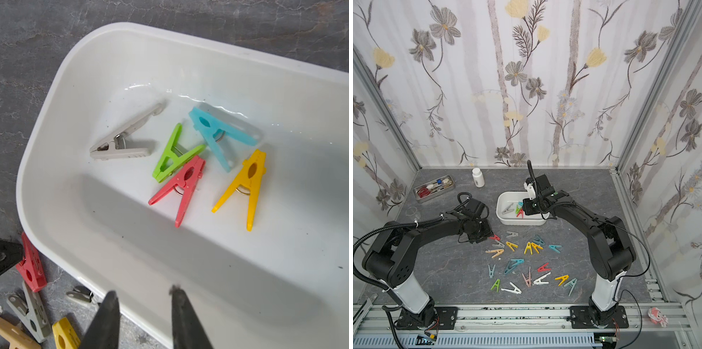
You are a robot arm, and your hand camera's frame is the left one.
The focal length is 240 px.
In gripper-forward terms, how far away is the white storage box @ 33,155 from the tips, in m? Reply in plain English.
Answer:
The along-axis distance from the fingertips to the white storage box @ 33,155 works out to 0.11 m.
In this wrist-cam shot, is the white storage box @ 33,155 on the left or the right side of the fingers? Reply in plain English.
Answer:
Horizontally, the white storage box @ 33,155 is offset from the gripper to the left.
